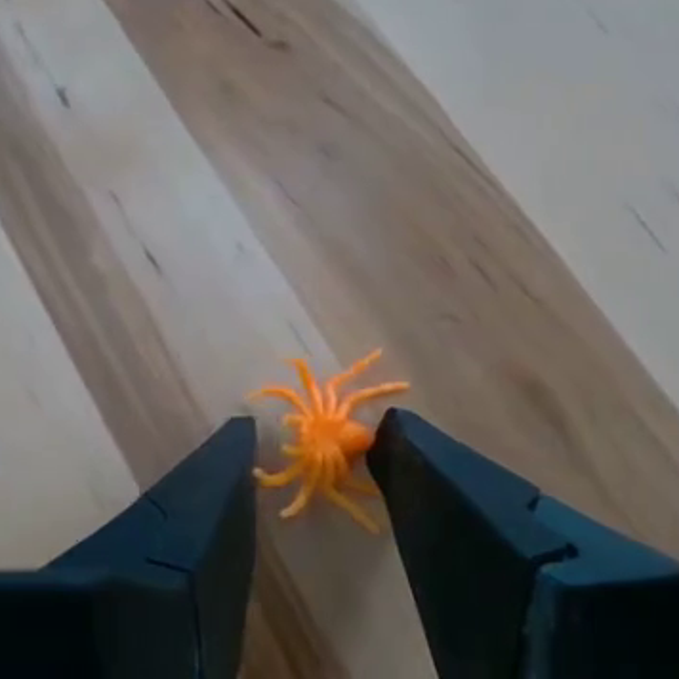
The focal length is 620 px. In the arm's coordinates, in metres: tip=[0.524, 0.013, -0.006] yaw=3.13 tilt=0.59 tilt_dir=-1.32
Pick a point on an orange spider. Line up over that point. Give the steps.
Orange spider: at (319, 435)
Spot straight below the gripper: (332, 440)
Gap right in the image ≈ -0.002 m
Gap up in the image ≈ 0.001 m
Image right, in the arm's axes = (cos(yaw), sin(yaw)) = (cos(3.13), sin(3.13)) = (-1.000, 0.012)
Image up, in the arm's axes = (-sin(yaw), cos(yaw)) = (-0.012, -1.000)
Move = gap right × image right + gap up × image up = -0.002 × (-1.000, 0.012) + 0.001 × (-0.012, -1.000) = (0.002, -0.001) m
Goal = tip + move = (0.524, 0.013) + (0.002, -0.001) = (0.526, 0.012) m
Distance to move = √(0.002² + (-0.001)²) = 0.002 m
Lined up already (within 0.02 m)? 0.002 < 0.02, so yes
